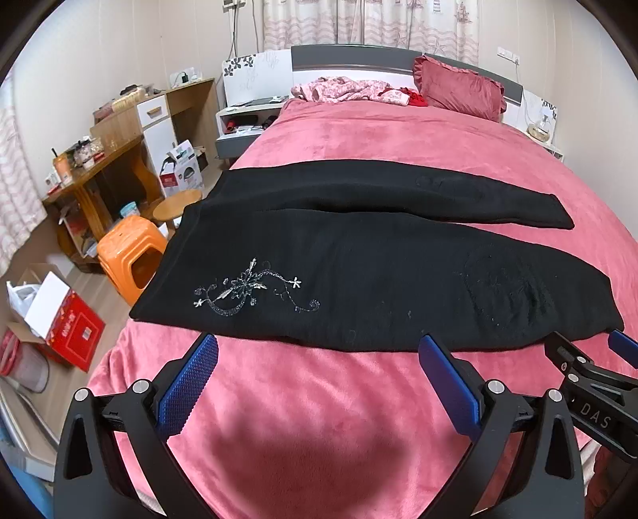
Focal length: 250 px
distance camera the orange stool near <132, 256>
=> 69.6 centimeters
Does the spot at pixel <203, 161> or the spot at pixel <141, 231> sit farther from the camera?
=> The spot at pixel <203, 161>
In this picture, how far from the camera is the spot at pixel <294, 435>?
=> 17.4 centimeters
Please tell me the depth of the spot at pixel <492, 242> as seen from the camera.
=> 30.0 centimeters
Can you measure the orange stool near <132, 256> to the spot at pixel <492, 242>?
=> 101.6 centimeters
